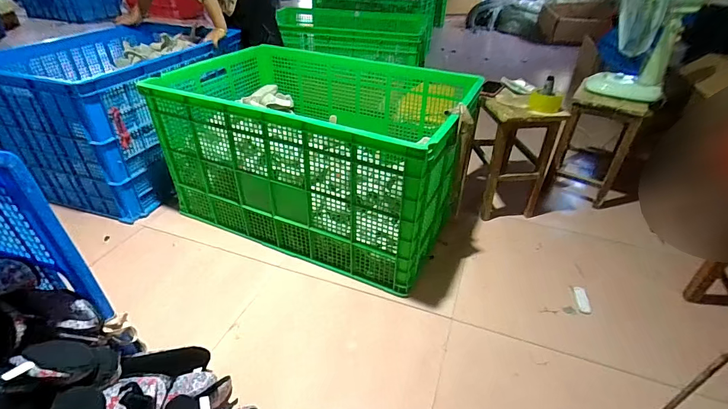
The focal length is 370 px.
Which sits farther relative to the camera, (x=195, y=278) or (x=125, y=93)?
(x=125, y=93)

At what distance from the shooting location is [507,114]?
4.557 feet

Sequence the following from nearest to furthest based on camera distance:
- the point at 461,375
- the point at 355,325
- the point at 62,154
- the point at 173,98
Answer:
the point at 461,375, the point at 355,325, the point at 173,98, the point at 62,154

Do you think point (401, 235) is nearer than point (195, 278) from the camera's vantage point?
Yes

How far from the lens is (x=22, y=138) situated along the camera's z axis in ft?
4.594

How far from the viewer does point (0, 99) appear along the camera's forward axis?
135.1 cm

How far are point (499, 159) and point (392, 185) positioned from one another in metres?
0.619

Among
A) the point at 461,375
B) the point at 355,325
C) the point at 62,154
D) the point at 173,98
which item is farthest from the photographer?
the point at 62,154

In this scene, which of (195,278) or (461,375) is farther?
(195,278)

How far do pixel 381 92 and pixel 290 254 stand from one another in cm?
84.7

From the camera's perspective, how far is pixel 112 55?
6.518ft

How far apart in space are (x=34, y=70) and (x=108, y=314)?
1506mm

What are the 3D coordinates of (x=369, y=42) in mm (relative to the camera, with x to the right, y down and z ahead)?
(31, -986, 2286)

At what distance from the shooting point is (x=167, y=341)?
1000 millimetres

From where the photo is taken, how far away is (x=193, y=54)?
172.1cm

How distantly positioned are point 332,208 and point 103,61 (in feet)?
5.408

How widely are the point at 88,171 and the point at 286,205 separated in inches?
32.93

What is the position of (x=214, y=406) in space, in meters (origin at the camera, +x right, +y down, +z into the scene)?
(-0.342, 0.461, 0.855)

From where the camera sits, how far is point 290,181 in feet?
3.978

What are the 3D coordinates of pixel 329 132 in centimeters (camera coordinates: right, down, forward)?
(-9.5, -20.0, 104.1)

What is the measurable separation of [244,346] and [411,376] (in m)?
0.465

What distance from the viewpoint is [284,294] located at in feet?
3.990

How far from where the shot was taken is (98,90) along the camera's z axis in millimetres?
1287
